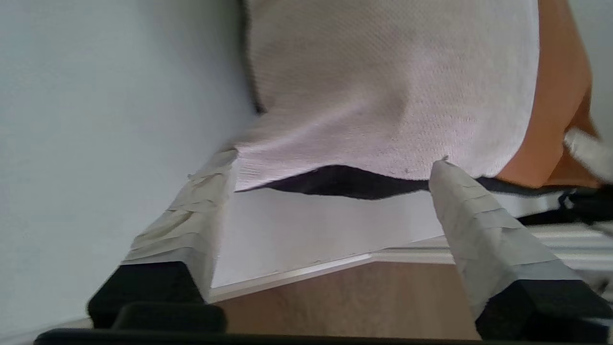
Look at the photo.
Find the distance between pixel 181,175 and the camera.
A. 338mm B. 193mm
B.
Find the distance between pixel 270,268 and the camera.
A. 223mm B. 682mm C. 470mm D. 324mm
A.
